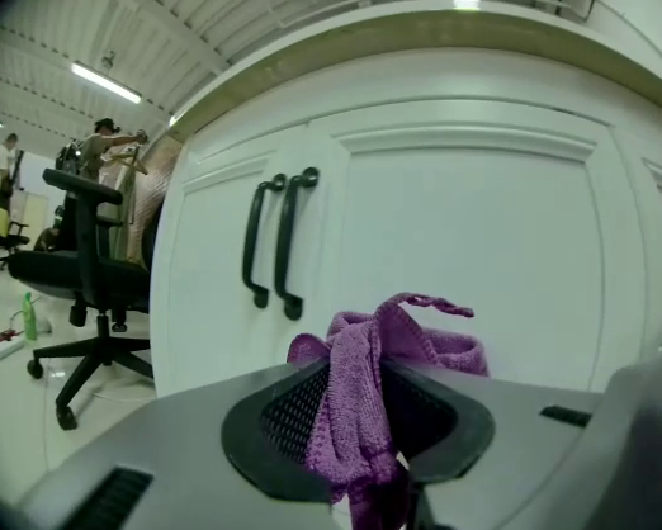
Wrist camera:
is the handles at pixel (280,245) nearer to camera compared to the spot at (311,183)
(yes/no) yes
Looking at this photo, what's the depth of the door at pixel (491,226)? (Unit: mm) 96 millimetres, roughly.
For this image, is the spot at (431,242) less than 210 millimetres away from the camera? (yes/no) yes
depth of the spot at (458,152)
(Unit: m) It's 0.109 metres away.
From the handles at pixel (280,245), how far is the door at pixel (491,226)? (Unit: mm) I'd say 141 millimetres.
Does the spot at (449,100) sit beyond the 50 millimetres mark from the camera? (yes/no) yes
